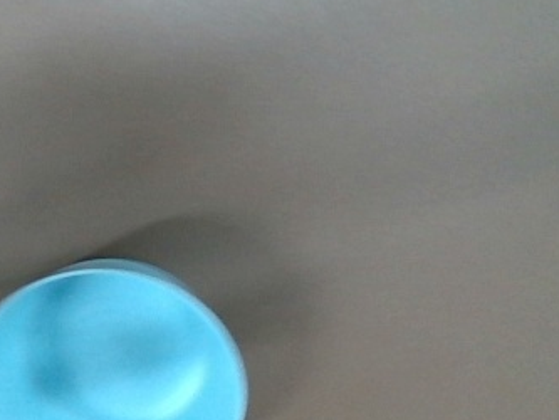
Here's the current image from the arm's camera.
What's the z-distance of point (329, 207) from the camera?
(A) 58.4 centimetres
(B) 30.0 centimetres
(B)
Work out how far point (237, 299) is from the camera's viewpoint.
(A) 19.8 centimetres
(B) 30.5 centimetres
(B)
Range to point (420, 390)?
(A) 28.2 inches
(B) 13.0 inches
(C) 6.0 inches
(B)
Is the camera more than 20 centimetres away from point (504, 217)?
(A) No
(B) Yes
(B)
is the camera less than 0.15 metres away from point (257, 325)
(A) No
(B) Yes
(A)
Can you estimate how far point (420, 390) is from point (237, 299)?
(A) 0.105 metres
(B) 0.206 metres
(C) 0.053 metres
(A)
